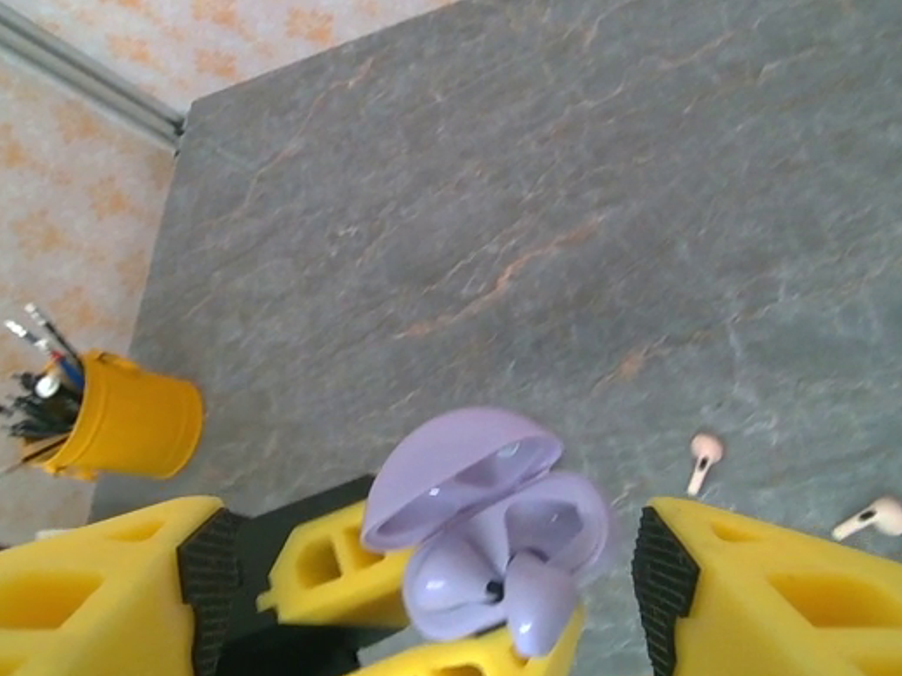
Sideways distance, fingertips to the lid at <468, 456>? Probably 7 mm right.
What's the z-distance of the lid at <468, 456> from the camera? Somewhere near 135 mm.
